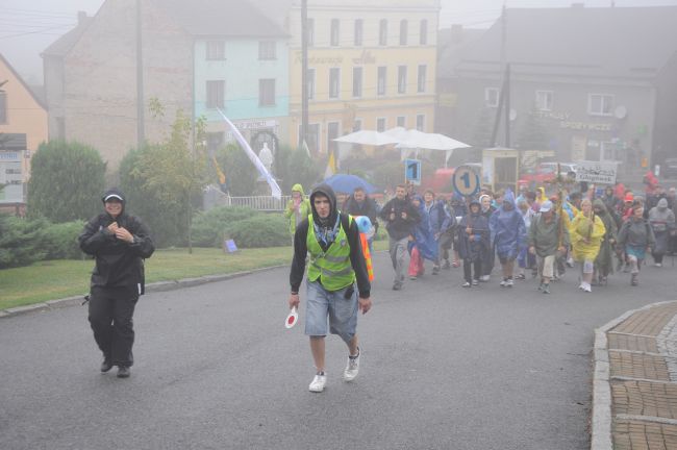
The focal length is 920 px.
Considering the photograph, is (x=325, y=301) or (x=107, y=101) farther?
(x=107, y=101)

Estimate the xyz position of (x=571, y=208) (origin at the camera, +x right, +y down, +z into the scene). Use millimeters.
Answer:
(4307, -299, 17062)

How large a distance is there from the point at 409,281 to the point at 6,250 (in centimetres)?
663

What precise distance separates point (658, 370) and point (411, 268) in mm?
7874

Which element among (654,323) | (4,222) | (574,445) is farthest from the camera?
(4,222)

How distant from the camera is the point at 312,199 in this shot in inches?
298

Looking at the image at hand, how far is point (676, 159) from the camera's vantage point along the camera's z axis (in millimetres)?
50344

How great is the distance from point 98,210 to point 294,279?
12.5m

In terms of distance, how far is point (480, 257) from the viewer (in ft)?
51.0

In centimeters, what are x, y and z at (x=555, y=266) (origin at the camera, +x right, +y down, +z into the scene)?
(409, 77, 1736)

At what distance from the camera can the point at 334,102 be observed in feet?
195

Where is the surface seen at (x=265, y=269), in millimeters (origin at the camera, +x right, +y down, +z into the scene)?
(-1351, 815, 16969)

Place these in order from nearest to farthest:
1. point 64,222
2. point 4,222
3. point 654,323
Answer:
point 654,323
point 4,222
point 64,222

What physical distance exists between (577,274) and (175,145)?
8.39 m

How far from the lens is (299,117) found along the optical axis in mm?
56656

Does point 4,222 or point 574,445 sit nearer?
point 574,445

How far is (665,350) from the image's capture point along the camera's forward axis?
379 inches

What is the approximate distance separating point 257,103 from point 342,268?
47292 millimetres

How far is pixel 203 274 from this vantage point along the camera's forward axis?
50.1ft

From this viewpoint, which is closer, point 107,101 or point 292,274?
point 292,274

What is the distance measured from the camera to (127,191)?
65.0 feet

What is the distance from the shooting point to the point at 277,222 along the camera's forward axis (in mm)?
22594

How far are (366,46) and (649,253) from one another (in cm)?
4163
